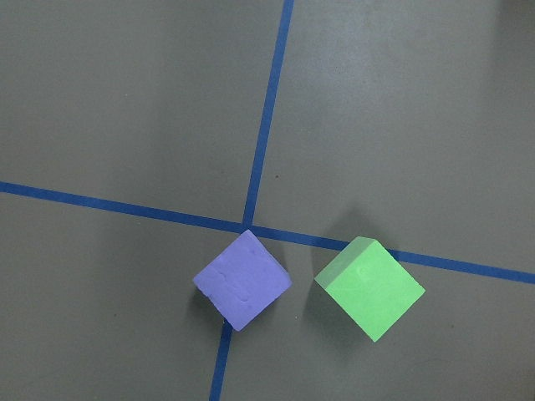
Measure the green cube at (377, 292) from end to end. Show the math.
Real size ≈ 7.7 cm
Endpoints: (339, 253), (400, 316)
Size in pixels = sqrt((400 - 339)^2 + (316 - 253)^2) = 88 px
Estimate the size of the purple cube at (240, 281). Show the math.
Real size ≈ 6.2 cm
Endpoints: (214, 305), (271, 255)
Size in pixels = sqrt((271 - 214)^2 + (305 - 255)^2) = 76 px
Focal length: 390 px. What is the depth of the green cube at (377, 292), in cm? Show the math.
Depth = focal length * real size / size in pixels = 390 * 7.7 / 88 = 34.1 cm
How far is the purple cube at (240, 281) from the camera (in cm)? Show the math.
Depth = focal length * real size / size in pixels = 390 * 6.2 / 76 = 31.8 cm
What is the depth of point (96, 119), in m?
0.383
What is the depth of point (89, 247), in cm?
37.7
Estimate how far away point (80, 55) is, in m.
0.387
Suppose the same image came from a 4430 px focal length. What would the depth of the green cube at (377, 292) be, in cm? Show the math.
Depth = focal length * real size / size in pixels = 4430 * 7.7 / 88 = 387.6 cm
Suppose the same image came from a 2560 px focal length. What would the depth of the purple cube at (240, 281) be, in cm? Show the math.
Depth = focal length * real size / size in pixels = 2560 * 6.2 / 76 = 208.8 cm
